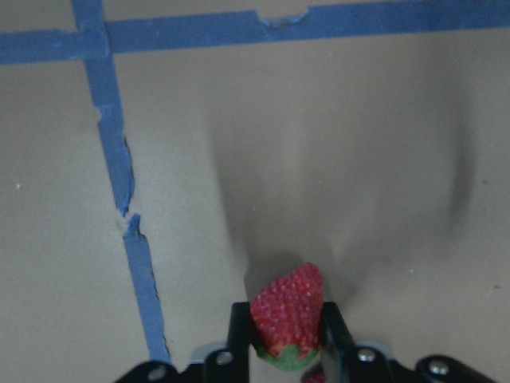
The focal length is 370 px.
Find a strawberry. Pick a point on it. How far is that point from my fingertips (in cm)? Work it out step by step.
Where the fingertips would meet: pixel (284, 326), depth ≈ 16.0 cm
Strawberry: pixel (287, 315), depth ≈ 13.8 cm
Ahead = object depth - fingertip depth = 13.8 - 16.0 = -2.2 cm
Right of the fingertips ≈ -0.1 cm
Down from the fingertips ≈ -1.2 cm
Distance = sqrt(ahead^2 + right^2 + down^2) = sqrt((-2.2)^2 + (-0.1)^2 + (-1.2)^2) = 2.5 cm
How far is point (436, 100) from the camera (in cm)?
12.9
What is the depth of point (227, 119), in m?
0.13
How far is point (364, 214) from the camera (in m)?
0.15
